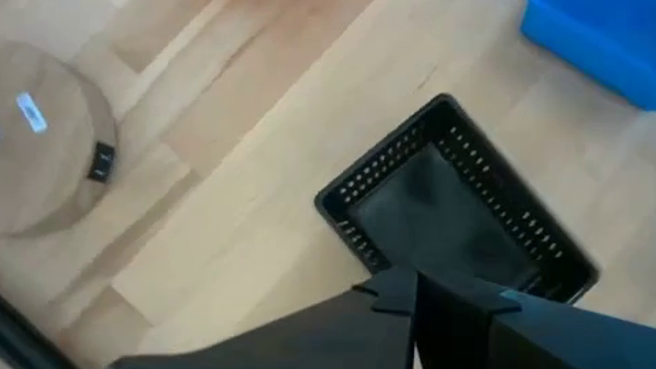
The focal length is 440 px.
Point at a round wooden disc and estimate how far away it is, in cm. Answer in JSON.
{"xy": [11, 185], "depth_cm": 29.8}
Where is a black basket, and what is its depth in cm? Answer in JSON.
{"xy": [429, 205], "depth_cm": 35.0}
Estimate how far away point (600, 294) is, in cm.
36.0
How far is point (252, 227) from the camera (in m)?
0.343
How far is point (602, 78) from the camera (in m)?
0.352
